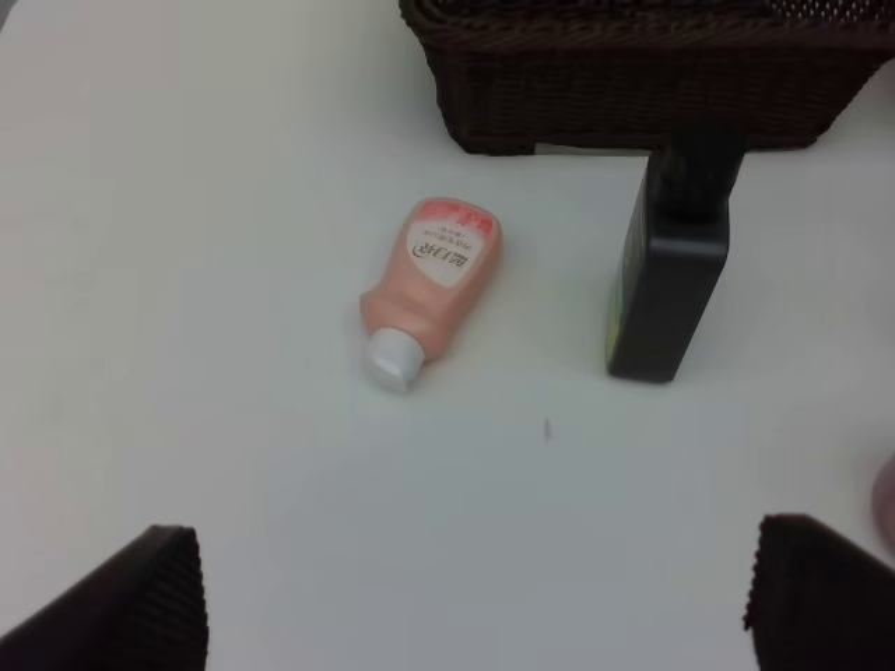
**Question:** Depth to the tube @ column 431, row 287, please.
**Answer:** 16.8 inches from the camera.

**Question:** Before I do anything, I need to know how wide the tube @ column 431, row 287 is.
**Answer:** Looks like 1.9 inches.

